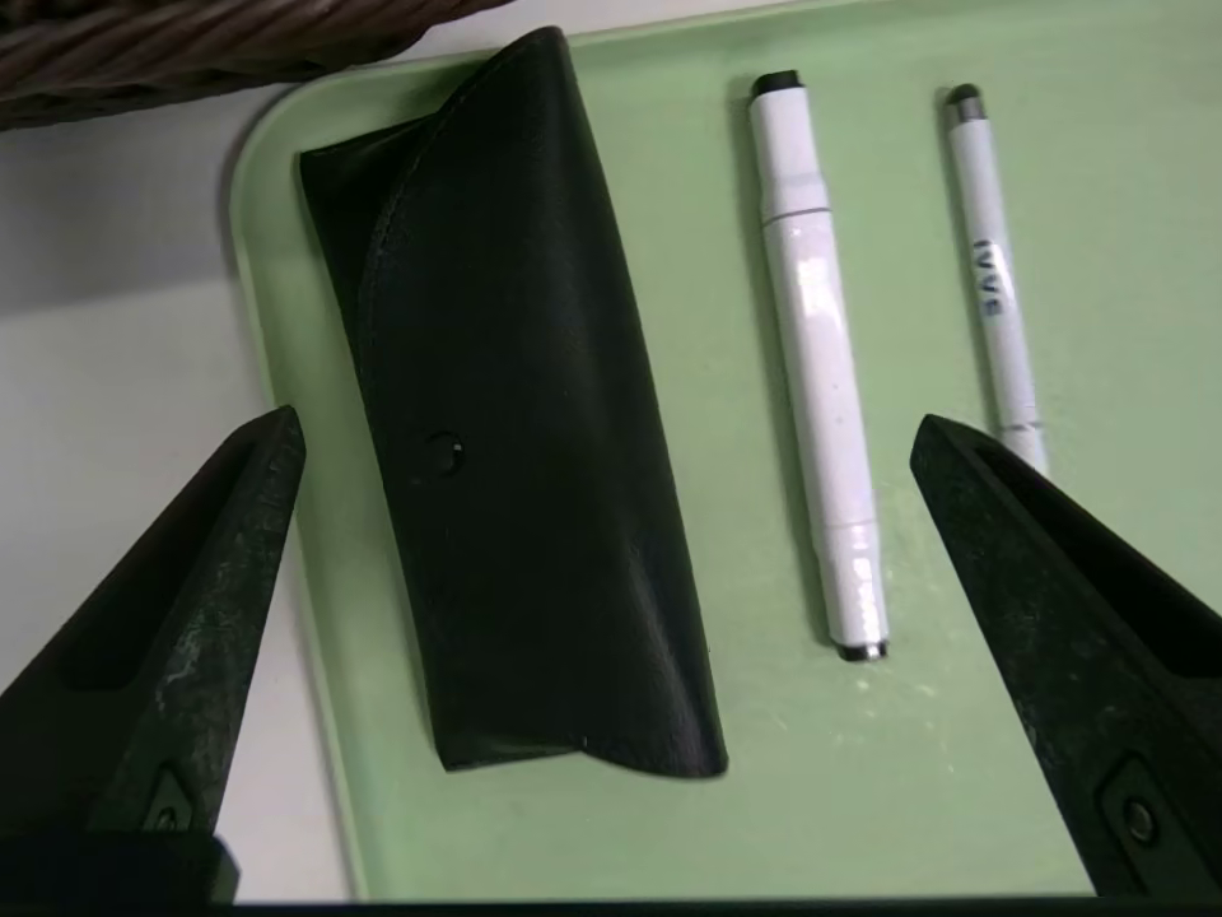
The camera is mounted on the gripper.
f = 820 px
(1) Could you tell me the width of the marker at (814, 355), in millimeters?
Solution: 17mm
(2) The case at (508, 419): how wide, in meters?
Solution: 0.065m
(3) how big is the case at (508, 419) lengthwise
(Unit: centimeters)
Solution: 14.7cm
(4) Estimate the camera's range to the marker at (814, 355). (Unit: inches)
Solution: 8.2in
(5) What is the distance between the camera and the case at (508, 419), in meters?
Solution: 0.180m
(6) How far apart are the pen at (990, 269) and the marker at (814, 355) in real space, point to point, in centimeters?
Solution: 5.7cm
